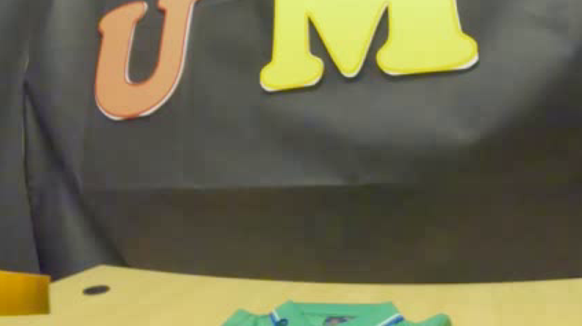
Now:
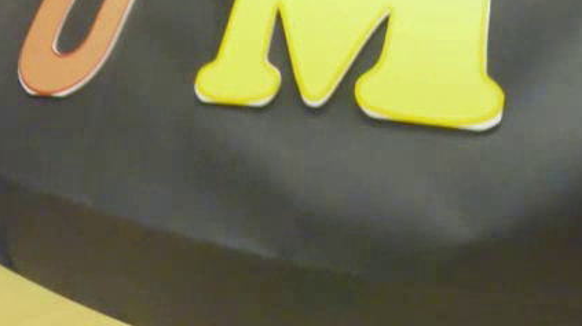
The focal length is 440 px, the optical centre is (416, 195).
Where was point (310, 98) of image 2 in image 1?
[347, 72]
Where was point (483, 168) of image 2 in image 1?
[473, 91]
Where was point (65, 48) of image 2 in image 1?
[138, 78]
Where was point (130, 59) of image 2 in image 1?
[199, 75]
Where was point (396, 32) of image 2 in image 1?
[395, 16]
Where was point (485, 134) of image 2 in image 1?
[470, 69]
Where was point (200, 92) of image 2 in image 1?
[265, 86]
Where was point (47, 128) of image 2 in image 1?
[141, 142]
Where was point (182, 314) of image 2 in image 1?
[281, 250]
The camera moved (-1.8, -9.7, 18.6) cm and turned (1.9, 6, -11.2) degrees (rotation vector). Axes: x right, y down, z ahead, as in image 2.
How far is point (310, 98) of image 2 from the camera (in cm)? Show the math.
Same point in image 1: (347, 72)
Lens distortion: too large to triangulate
Depth by eye ≈ 44.0 cm
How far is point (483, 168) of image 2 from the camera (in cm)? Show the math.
Same point in image 1: (473, 91)
Lens distortion: too large to triangulate
Depth by eye ≈ 40.7 cm
